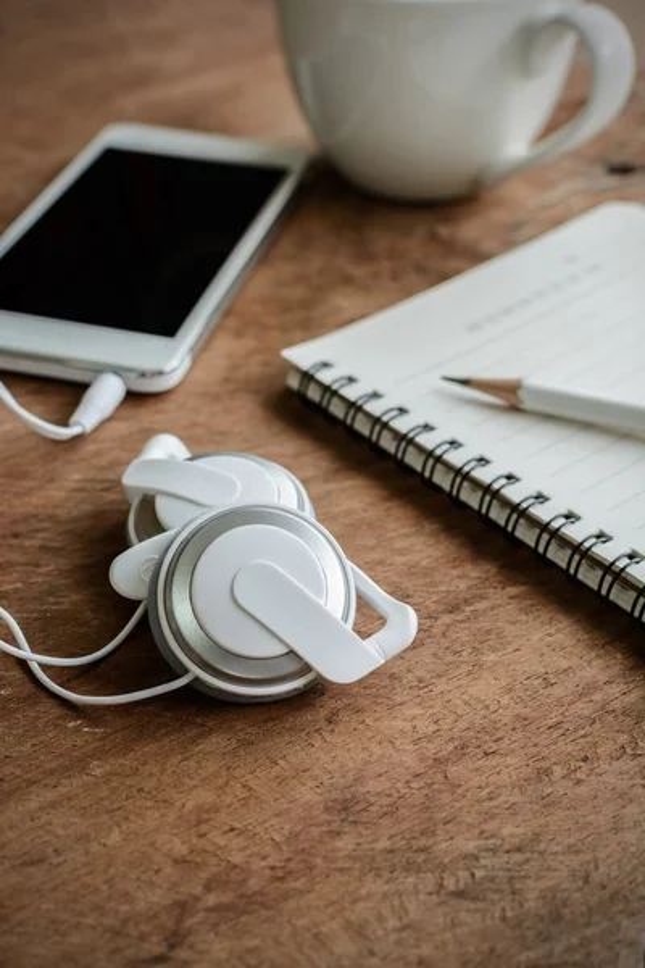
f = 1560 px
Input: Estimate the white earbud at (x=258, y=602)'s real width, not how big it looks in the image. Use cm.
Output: Roughly 4 centimeters.
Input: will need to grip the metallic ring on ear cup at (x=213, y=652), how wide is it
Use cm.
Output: Roughly 5 centimeters.
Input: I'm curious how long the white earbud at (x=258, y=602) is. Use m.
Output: Roughly 0.07 meters.
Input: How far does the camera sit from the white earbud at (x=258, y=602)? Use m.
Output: Roughly 0.35 meters.
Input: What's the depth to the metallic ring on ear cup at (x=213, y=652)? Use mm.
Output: Roughly 354 millimeters.
